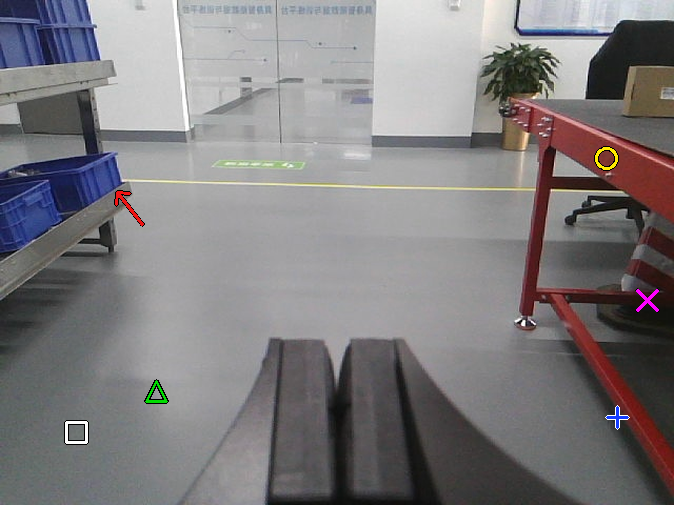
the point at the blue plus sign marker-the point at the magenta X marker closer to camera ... The point at the blue plus sign marker.
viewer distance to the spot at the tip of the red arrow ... 2.3 m.
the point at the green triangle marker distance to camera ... 1.6 m.
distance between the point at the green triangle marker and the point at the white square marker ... 0.2 m.
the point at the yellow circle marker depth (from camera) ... 1.3 m.
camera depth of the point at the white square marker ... 1.4 m.
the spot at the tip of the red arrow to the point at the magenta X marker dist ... 2.1 m.
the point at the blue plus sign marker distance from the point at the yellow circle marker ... 0.7 m.
